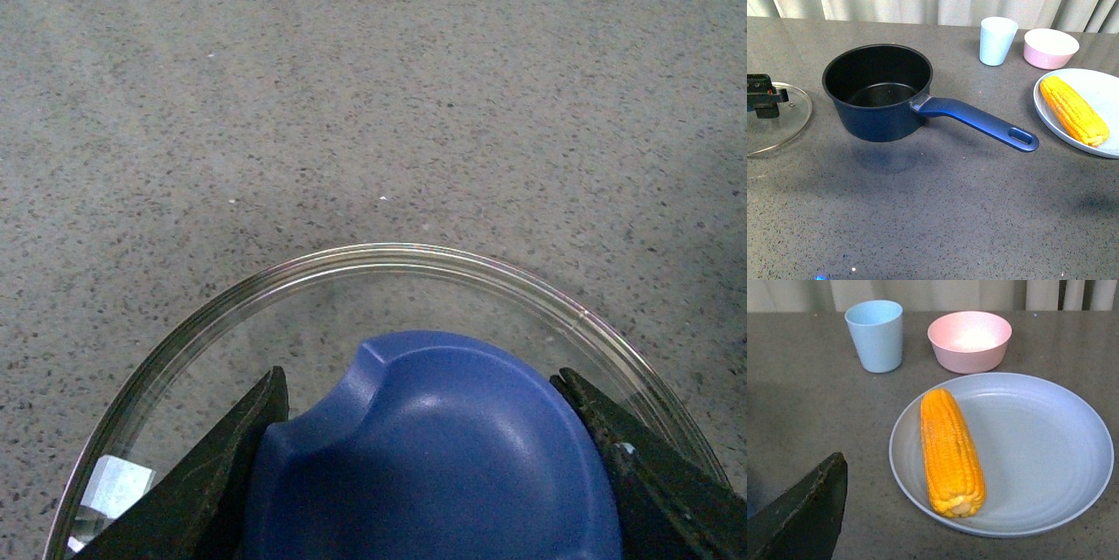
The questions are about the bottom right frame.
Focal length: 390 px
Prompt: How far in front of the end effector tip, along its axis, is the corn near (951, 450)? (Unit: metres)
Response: ~0.201 m

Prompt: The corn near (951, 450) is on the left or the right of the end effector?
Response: left

